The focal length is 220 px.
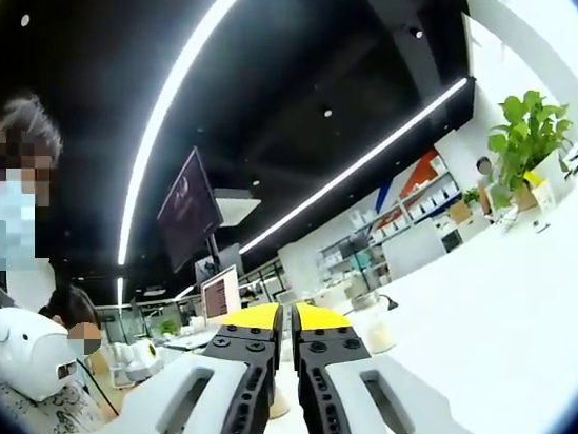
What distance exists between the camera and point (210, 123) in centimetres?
235.3

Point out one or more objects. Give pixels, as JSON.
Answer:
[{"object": "masked person", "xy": [1, 268]}, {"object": "table", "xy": [501, 300]}]

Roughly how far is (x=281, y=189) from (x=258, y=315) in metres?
4.030

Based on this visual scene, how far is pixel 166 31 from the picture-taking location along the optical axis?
117.0 cm

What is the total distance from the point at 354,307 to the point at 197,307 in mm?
5429

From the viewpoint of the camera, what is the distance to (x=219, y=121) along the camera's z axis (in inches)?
93.67

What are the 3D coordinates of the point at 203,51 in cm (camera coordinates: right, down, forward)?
(-79.8, -152.8, 152.6)

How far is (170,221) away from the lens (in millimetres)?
1039

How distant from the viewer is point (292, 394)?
11.57 inches

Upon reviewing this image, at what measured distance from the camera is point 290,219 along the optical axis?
200.35 inches

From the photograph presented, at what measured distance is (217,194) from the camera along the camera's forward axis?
3.198 metres

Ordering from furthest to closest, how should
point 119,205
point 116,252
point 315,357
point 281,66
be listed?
point 116,252
point 119,205
point 281,66
point 315,357

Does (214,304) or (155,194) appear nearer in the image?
(214,304)

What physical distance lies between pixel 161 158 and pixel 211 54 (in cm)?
151.1

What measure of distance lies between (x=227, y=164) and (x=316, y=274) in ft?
11.335

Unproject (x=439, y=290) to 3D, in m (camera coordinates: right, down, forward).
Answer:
(0.422, 0.213, 0.497)

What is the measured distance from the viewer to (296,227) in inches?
219.60

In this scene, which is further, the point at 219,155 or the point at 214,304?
the point at 219,155
